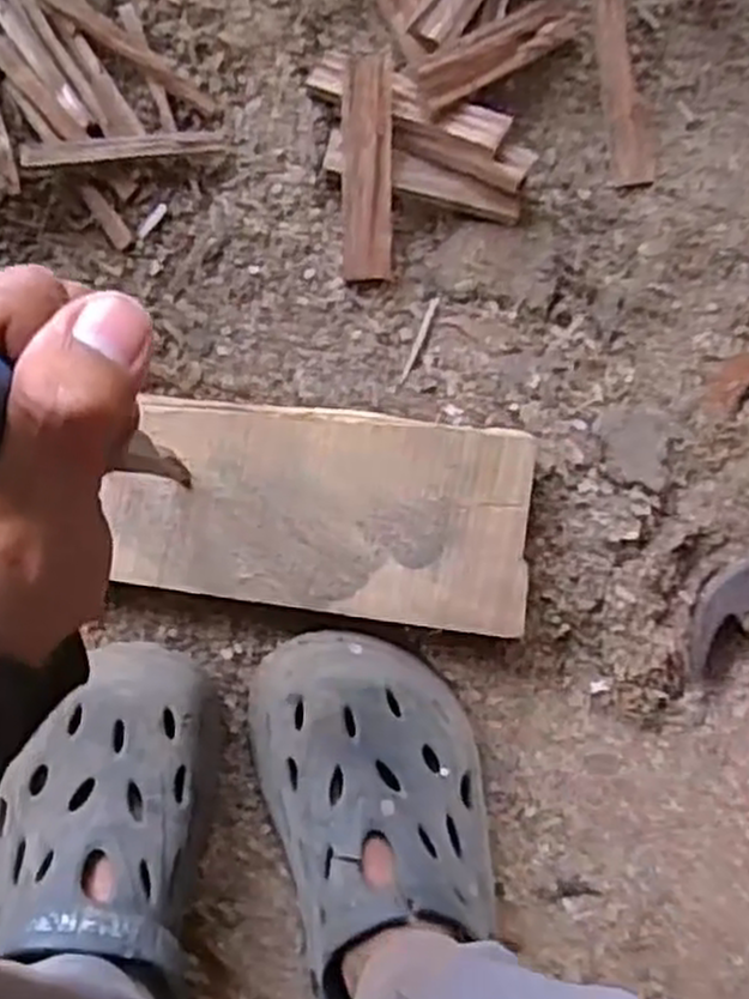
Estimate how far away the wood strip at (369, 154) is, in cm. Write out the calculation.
Opposite edges: (366, 53), (366, 283)
Physical size ~ 12.7 cm
Apparent size = 283 - 53 = 230 px
Focal length ~ 940 px
Distance from the camera = focal length * physical size / apparent size = 940 * 12.7 / 230 = 51.9 cm
